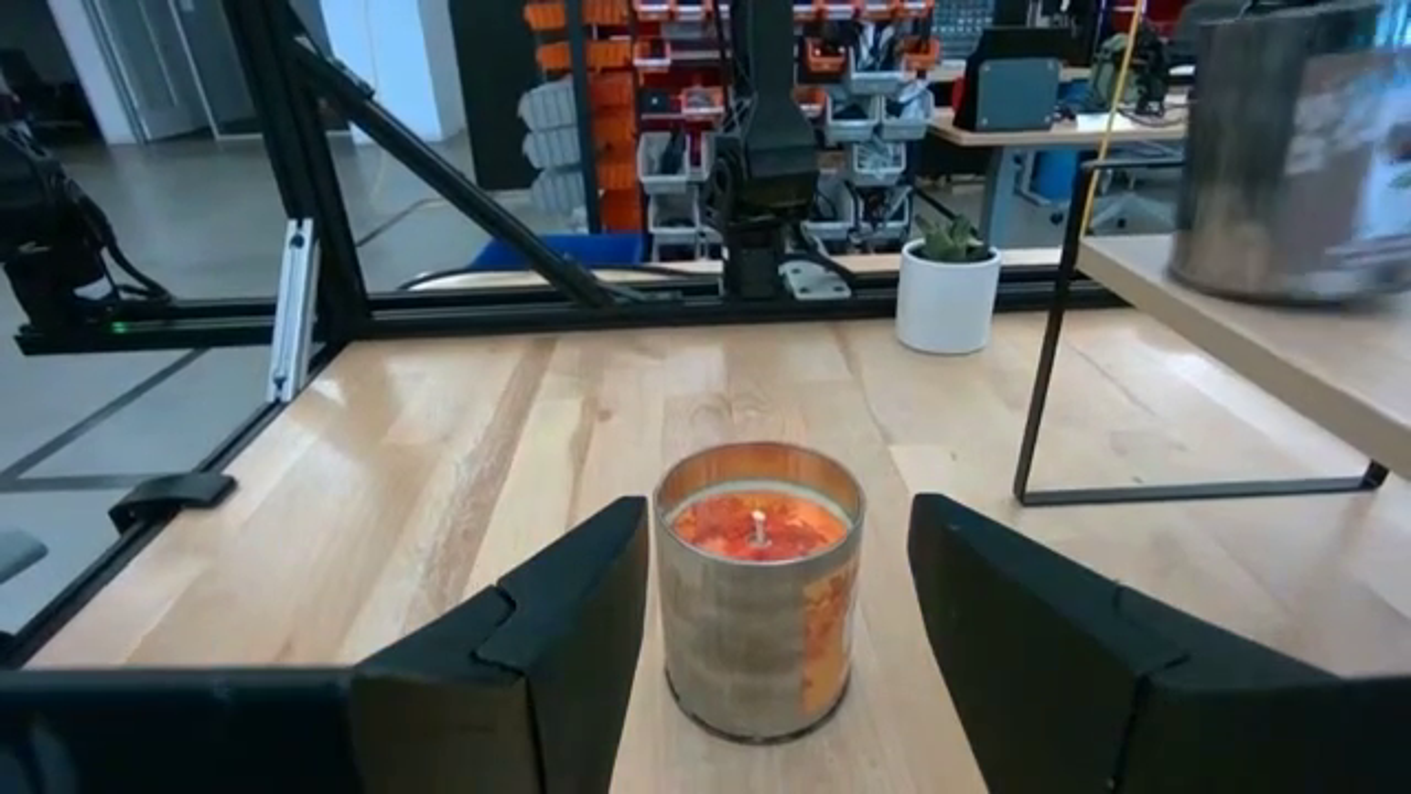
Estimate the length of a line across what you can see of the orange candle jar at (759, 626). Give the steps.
Actual span ≈ 11.2 cm
Endpoints: (759, 442), (759, 742)
Span in the image = 742 − 442 = 300 px
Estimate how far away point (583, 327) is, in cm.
61.8
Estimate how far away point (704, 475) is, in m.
0.276
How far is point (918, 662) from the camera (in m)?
0.294
